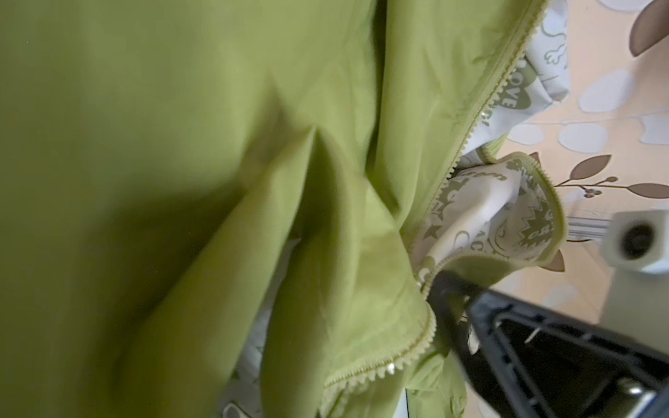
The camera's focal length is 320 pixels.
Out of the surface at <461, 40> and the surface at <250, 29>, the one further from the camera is the surface at <461, 40>.
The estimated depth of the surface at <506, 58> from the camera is 204 millimetres.
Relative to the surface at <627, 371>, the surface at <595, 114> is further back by 454 millimetres.
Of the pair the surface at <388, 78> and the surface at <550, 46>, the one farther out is the surface at <550, 46>.
